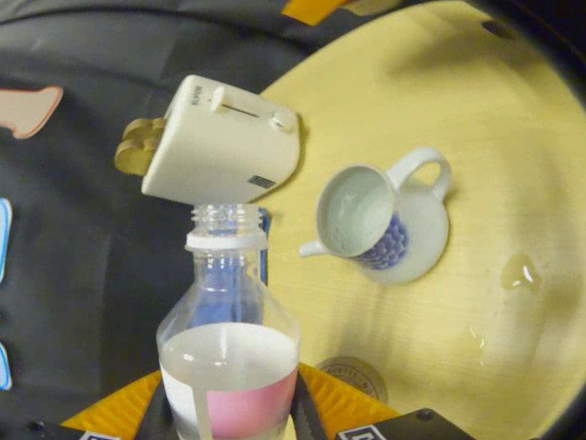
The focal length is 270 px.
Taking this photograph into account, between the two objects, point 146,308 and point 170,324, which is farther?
point 146,308

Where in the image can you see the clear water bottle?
(228, 364)

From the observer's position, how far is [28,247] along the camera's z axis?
0.797 ft

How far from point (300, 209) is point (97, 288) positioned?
32.3 centimetres

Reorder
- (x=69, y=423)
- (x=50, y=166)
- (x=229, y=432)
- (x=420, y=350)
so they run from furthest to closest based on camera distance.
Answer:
(x=50, y=166) → (x=420, y=350) → (x=229, y=432) → (x=69, y=423)

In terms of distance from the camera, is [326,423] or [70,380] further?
[70,380]

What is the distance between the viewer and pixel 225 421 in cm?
7.4

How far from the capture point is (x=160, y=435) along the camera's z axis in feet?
0.200

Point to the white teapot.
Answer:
(381, 214)

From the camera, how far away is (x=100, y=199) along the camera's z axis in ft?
1.090

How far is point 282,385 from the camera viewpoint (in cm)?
8.7

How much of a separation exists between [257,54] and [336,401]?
489mm

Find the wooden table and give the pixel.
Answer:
(440,96)

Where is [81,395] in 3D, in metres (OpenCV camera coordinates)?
(-0.320, 0.319, 0.236)

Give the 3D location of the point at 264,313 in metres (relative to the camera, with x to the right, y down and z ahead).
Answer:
(-0.009, 0.039, 0.094)

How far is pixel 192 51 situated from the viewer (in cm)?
32.2

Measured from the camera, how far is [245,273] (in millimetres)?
96

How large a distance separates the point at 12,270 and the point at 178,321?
377 mm

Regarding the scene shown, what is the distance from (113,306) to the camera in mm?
315

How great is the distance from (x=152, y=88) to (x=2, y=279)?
407 millimetres

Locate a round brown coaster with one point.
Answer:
(351, 375)
